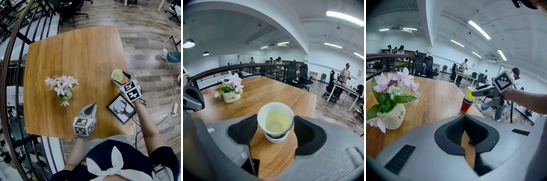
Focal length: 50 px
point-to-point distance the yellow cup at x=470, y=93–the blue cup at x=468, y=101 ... 5.2 centimetres
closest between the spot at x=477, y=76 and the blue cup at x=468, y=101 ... The blue cup at x=468, y=101
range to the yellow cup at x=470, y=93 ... 28.2 centimetres
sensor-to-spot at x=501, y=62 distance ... 350.6 centimetres
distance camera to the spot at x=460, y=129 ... 8.7 centimetres
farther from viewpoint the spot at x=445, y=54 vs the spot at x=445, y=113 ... The spot at x=445, y=54
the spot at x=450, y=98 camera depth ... 42.8 centimetres
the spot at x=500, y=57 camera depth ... 320.8 centimetres
